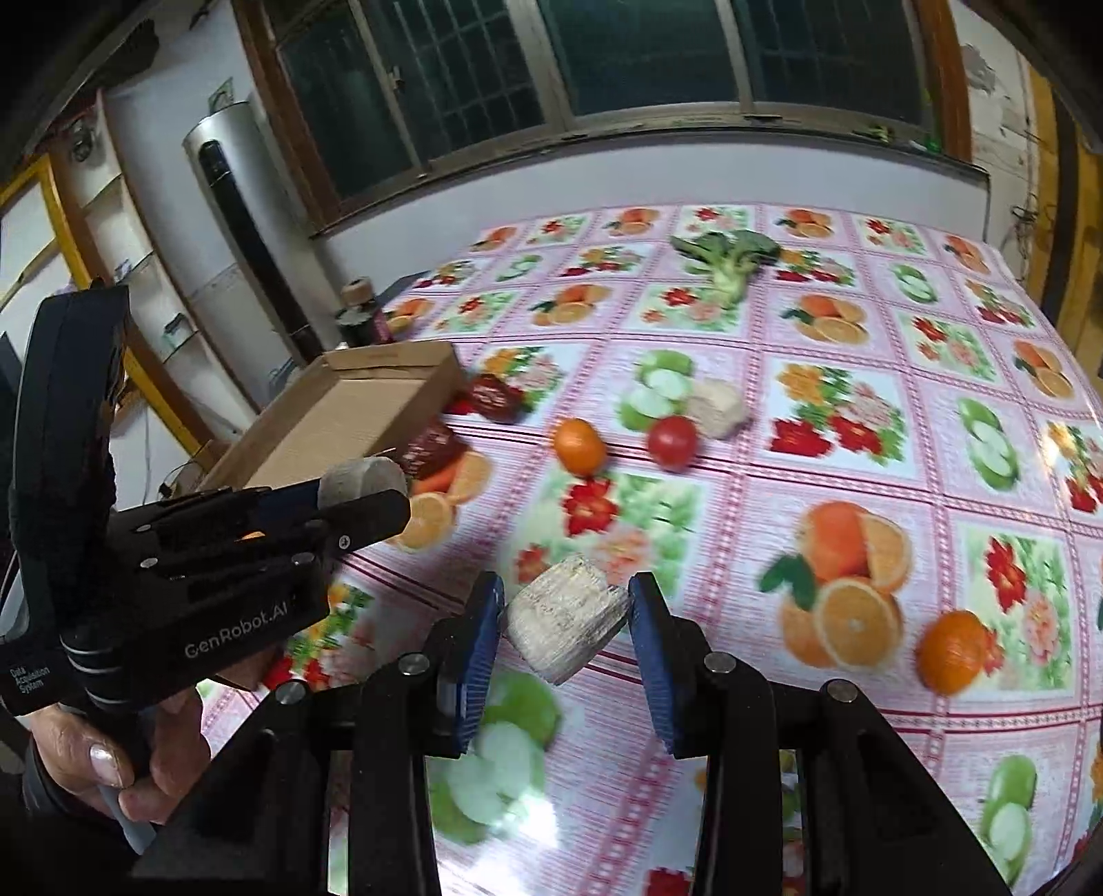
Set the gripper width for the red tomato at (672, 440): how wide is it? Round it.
~3cm

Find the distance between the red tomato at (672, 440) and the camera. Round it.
~22cm

